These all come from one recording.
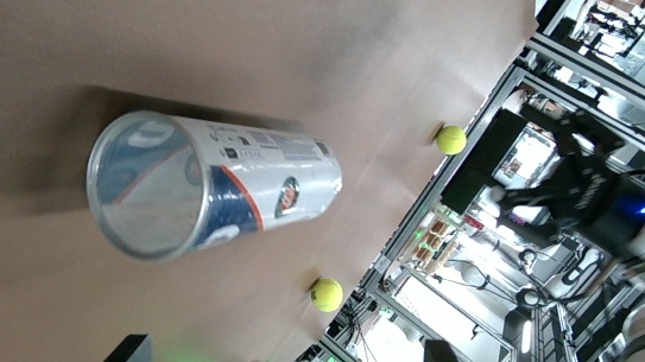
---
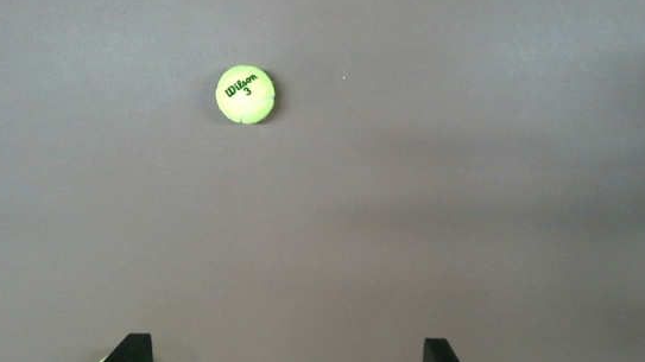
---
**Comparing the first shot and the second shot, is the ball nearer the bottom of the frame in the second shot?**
No

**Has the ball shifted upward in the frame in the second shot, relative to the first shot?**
Yes

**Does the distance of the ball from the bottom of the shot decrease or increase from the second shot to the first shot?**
Decrease

